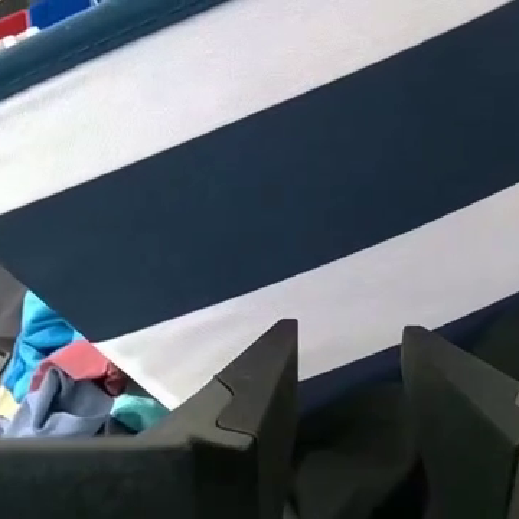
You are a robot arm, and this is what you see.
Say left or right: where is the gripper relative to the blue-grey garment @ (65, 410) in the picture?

Right.

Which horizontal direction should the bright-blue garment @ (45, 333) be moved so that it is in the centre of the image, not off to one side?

Right.

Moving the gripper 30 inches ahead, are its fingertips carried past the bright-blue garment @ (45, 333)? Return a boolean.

True

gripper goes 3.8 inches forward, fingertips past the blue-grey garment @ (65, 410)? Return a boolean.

False

